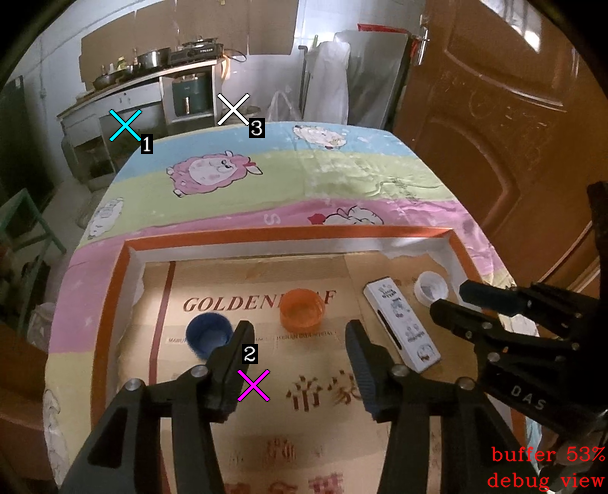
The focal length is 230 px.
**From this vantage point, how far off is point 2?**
~12.8 cm

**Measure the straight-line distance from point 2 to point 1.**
~196.0 cm

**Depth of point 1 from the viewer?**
~111.3 cm

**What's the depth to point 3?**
~141.7 cm

